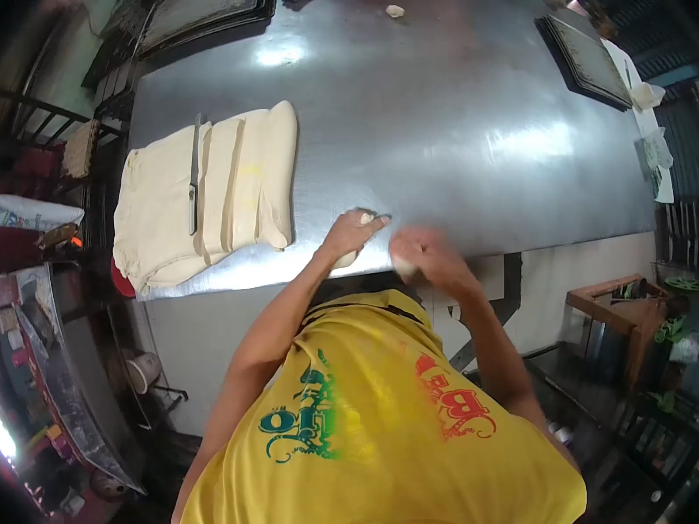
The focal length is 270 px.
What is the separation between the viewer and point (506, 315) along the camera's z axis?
1.465 meters

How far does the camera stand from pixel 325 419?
20.3cm

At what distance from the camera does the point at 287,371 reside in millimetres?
299

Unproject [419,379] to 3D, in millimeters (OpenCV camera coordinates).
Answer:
(70, 117, 241)

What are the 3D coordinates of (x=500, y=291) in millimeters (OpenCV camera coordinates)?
(935, 179, 1467)

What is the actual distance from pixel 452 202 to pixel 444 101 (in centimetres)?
27.2

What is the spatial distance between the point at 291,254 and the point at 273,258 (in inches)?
1.67

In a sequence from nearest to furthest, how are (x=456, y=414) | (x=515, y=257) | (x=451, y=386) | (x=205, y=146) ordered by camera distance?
(x=456, y=414) → (x=451, y=386) → (x=205, y=146) → (x=515, y=257)

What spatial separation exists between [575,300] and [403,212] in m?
1.588

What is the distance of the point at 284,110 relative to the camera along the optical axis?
522 millimetres

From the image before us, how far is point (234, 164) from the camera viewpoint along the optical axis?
1.747 ft

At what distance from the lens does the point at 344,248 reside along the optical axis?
1.500ft

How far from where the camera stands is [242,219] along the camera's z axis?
0.542m

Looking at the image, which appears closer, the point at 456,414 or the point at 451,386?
the point at 456,414

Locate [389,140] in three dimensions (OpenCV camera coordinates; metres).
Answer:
(0.092, -0.283, 0.573)

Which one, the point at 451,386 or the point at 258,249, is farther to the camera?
the point at 258,249

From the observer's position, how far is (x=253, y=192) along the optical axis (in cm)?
53.9

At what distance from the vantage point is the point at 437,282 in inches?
13.04

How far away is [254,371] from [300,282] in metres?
0.165

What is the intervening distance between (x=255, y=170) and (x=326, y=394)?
482 mm

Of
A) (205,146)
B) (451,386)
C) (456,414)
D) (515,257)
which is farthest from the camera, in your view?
(515,257)

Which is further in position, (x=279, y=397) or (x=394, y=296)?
(x=394, y=296)

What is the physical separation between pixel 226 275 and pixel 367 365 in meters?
0.440
